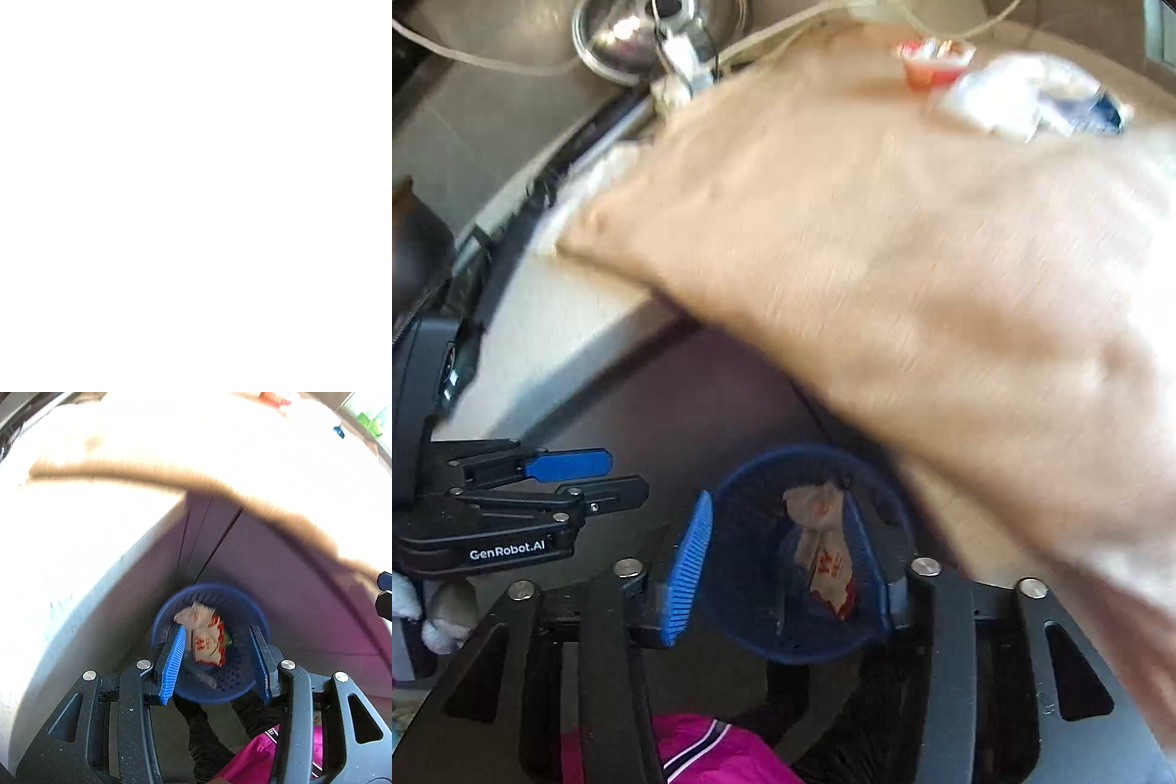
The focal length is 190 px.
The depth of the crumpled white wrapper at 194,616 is 500 mm.
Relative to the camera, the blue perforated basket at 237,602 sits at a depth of 437 mm.
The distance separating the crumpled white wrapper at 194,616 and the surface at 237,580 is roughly 159 mm.
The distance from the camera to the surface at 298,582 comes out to 267 mm.
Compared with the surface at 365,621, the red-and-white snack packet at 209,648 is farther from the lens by 349 mm.
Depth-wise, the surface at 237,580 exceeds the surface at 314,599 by 152 mm.
